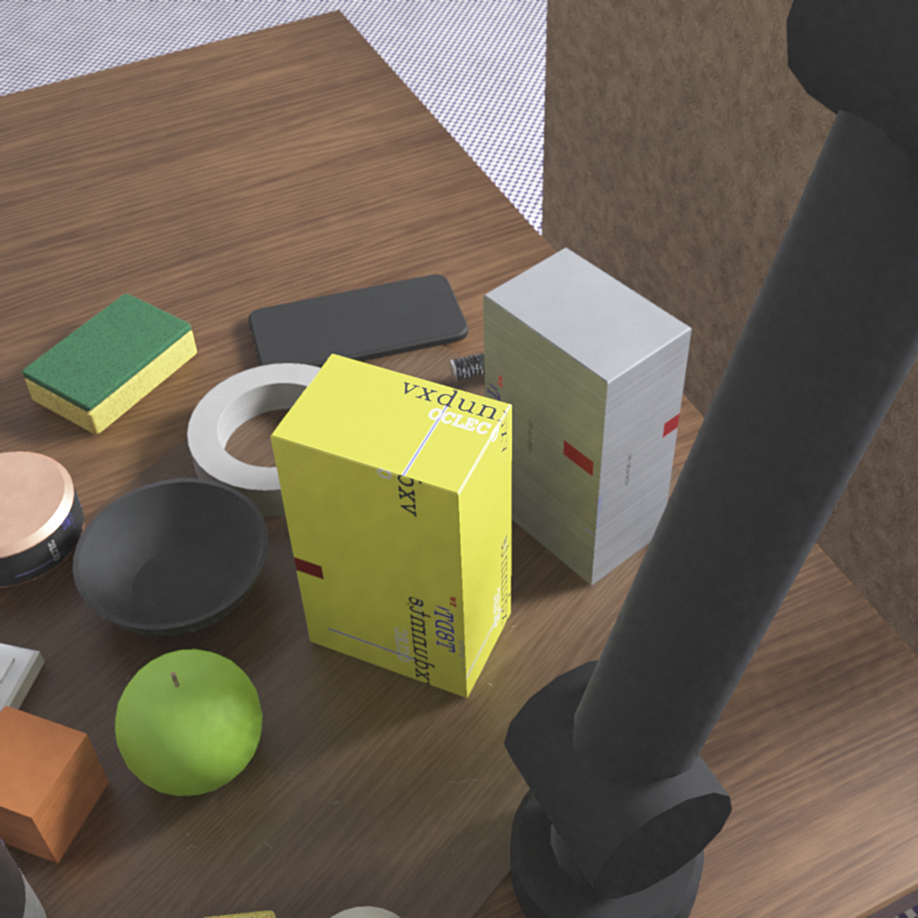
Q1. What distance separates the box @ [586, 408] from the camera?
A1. 0.648m

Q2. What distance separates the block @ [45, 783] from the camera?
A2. 0.609m

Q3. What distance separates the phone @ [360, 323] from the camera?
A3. 0.894m

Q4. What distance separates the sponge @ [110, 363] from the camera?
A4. 0.846m

